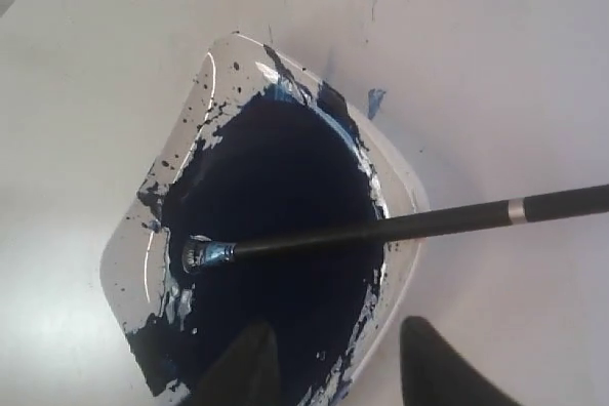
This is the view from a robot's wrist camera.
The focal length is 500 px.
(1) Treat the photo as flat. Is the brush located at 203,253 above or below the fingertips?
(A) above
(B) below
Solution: A
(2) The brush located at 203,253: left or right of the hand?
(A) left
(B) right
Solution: A
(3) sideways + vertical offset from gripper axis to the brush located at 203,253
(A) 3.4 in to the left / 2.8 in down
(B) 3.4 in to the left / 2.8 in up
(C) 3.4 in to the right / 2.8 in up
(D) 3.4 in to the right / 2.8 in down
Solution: A
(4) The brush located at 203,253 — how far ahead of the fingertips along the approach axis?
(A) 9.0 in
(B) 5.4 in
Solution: A
